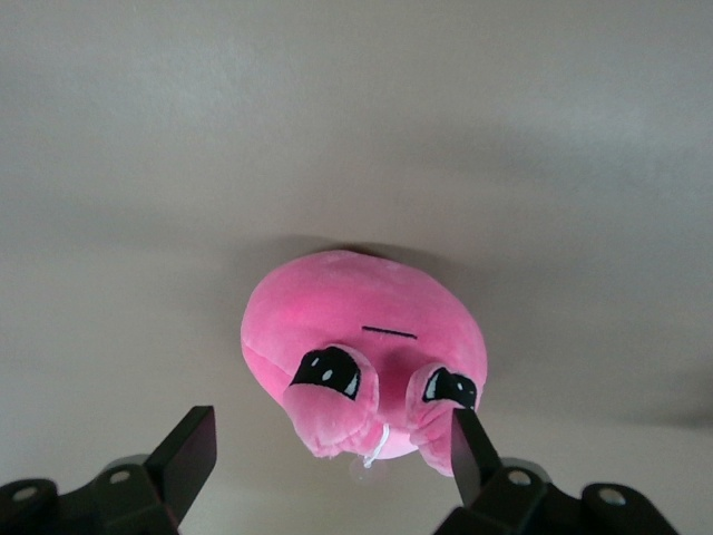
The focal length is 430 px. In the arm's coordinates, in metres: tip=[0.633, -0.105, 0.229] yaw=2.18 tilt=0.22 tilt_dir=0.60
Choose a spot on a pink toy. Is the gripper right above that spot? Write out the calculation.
Pink toy: at (368, 351)
Where the gripper would land: (343, 319)
Gap right in the picture ≈ 0.015 m
Gap up in the picture ≈ -0.015 m
Picture right, in the arm's axes = (cos(yaw), sin(yaw)) = (cos(2.18), sin(2.18)) = (-0.572, 0.820)
Picture up, in the arm's axes = (-sin(yaw), cos(yaw)) = (-0.820, -0.572)
Move = gap right * picture right + gap up * picture up = 0.015 * (-0.572, 0.820) + (-0.015) * (-0.820, -0.572) = (0.004, 0.021) m
New position = tip + move = (0.633, -0.105) + (0.004, 0.021) = (0.637, -0.084) m
Length of the move = sqrt(0.004^2 + 0.021^2) = 0.021 m
Lined up (within 0.02 m)? 0.021 >= 0.02, so no
